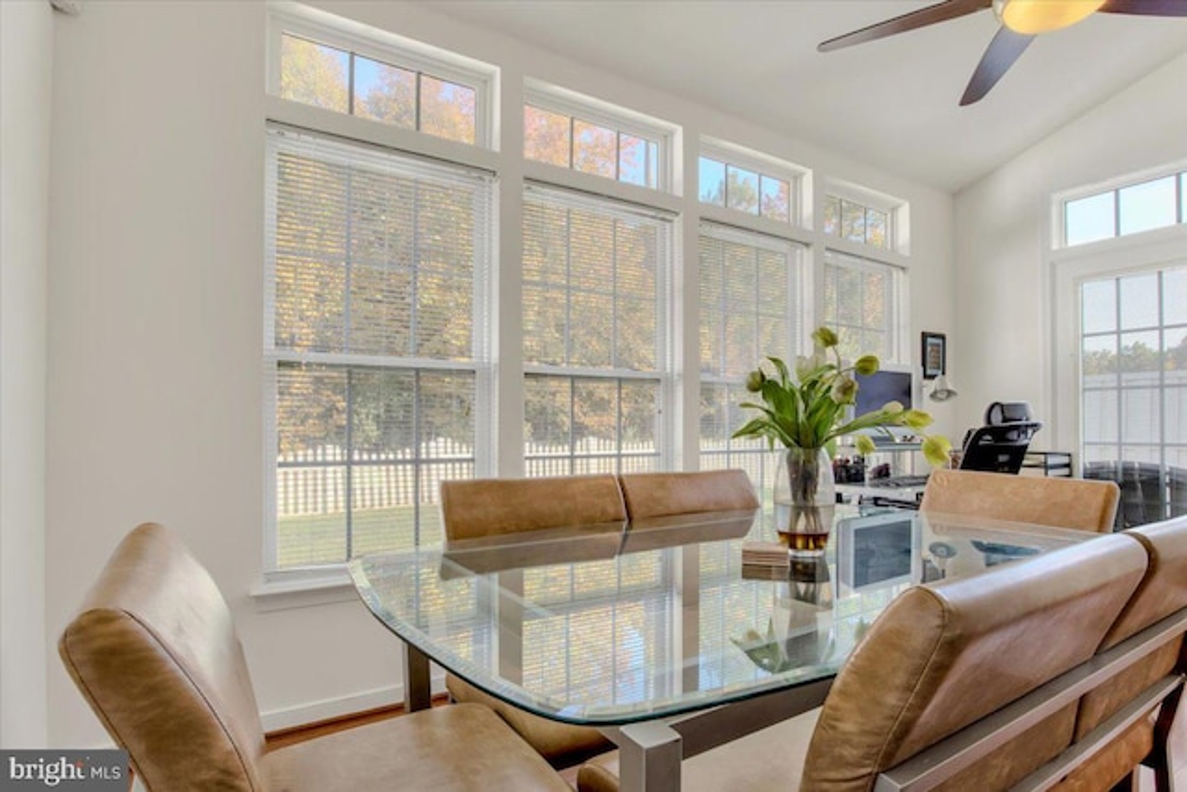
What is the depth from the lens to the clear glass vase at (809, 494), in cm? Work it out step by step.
Edges: (803, 448), (803, 553)
Real size across the view ≈ 28.1 cm
Apparent size = 553 - 448 = 105 px
Focal length ≈ 630 px
Depth = focal length * real size / apparent size = 630 * 28.1 / 105 = 168.6 cm
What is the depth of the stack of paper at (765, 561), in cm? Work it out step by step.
Edges: (741, 559), (789, 559)
Real size across the view ≈ 12.4 cm
Apparent size = 789 - 741 = 48 px
Depth = focal length * real size / apparent size = 630 * 12.4 / 48 = 162.8 cm
